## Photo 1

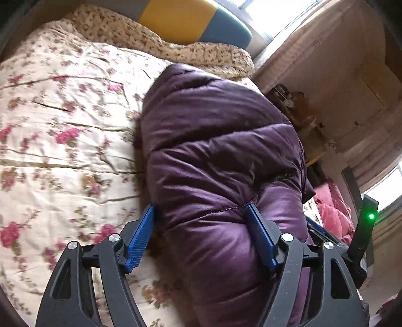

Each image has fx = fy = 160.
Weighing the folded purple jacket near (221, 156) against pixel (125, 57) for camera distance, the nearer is the folded purple jacket near (221, 156).
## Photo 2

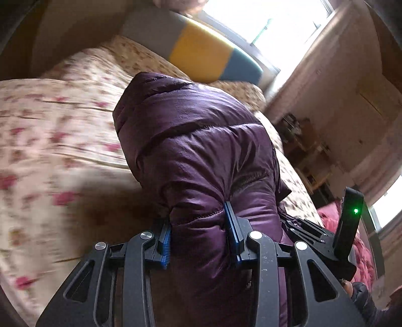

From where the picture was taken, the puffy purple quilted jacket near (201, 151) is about 111 millimetres away.
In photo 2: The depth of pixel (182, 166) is 102 millimetres.
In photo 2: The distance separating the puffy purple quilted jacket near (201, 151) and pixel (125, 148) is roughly 67 millimetres.
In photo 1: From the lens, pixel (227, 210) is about 107 millimetres away.
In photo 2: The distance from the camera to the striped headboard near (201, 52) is 779 millimetres.
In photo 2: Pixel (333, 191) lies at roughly 1831 millimetres from the camera.
